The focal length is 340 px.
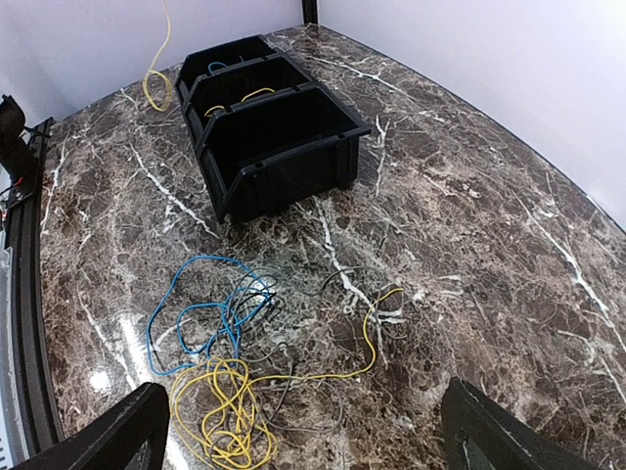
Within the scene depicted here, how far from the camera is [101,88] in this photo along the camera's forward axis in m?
0.64

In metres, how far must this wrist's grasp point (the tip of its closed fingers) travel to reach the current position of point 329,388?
0.18

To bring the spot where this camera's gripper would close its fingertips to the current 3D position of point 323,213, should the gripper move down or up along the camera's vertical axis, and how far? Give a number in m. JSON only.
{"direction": "up", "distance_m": 0.076}

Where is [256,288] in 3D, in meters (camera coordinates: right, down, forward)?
(-0.046, 0.051, 0.322)

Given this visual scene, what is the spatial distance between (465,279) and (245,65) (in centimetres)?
41.2

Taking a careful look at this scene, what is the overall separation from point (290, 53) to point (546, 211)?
0.57 m

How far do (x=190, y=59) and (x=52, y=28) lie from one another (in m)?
0.37

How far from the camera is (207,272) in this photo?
33.6cm

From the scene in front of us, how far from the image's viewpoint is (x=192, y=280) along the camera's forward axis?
331mm

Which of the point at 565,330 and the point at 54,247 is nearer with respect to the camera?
the point at 565,330

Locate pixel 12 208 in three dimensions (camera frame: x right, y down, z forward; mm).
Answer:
(-498, -47, 421)

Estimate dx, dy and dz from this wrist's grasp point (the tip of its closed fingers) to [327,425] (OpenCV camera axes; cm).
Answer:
(1.8, 10.1, 14.9)

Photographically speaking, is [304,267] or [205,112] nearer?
[304,267]

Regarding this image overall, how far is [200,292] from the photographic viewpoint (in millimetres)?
322

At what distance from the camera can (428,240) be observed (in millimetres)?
341

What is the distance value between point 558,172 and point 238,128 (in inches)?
18.03

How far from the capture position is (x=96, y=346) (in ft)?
0.95

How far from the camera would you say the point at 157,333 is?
0.974 feet

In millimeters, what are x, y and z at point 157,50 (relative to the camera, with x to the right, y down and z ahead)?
(-347, -441, 663)

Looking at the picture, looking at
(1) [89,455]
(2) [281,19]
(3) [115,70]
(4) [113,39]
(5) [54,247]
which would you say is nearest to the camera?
(1) [89,455]

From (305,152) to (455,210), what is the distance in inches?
7.39

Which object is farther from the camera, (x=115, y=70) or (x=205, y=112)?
(x=115, y=70)

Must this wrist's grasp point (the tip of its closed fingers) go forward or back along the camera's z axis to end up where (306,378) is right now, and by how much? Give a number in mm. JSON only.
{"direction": "forward", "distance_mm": 174}

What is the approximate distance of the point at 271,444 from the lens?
0.23 meters

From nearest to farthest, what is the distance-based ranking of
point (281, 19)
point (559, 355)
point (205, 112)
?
point (559, 355), point (205, 112), point (281, 19)

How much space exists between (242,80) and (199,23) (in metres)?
0.38

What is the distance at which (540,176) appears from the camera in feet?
1.28
